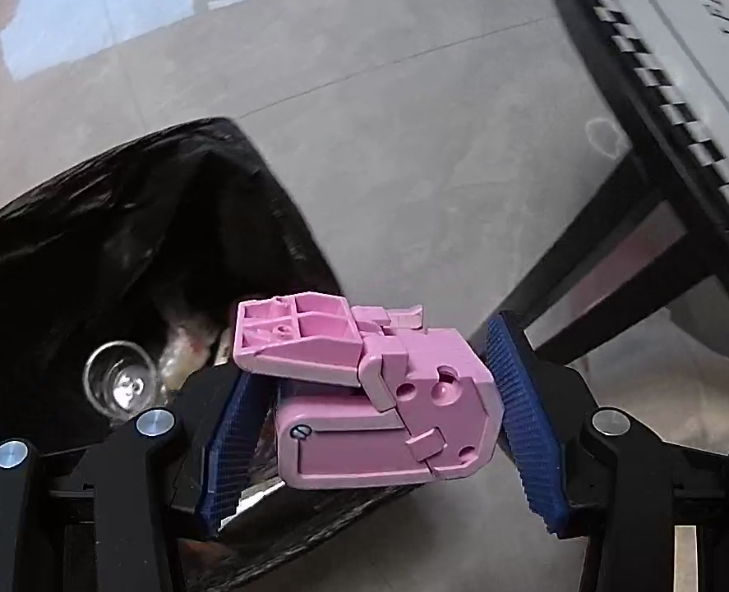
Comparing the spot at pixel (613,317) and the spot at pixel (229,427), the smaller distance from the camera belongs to the spot at pixel (229,427).
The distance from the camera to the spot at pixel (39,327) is 43.2 centimetres.
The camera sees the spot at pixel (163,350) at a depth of 49.8 centimetres.
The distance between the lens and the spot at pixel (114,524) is 5.6 centimetres.
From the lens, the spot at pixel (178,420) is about 7.7 centimetres away.
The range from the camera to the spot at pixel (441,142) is 69.0 centimetres.
